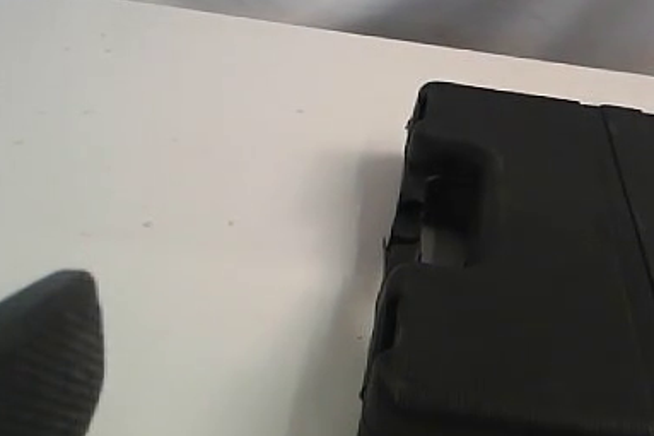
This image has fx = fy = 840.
- the case at (591, 262) distance from fingertips (cm): 26.1
